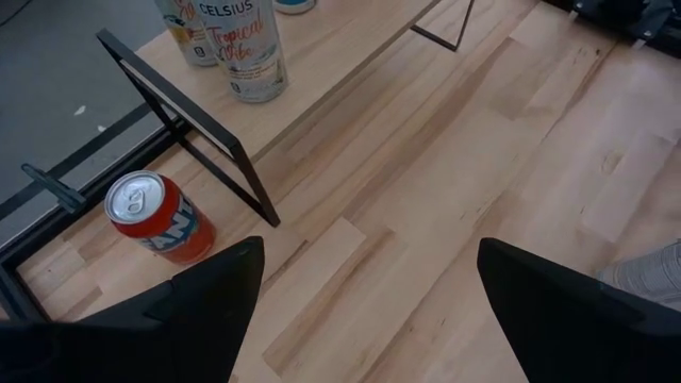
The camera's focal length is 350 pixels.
Question: Is point <249, 232> located more distant from the camera compared to the red soda can @ <160, 218>? Write 1 for yes and 0 for no.
Answer: 1

Question: closest to cam between point <165, 93> and point <617, 190>?
Answer: Point <165, 93>

Question: From where the camera stands, is point <56, 56> or point <454, 243> closer?
Answer: Point <454, 243>

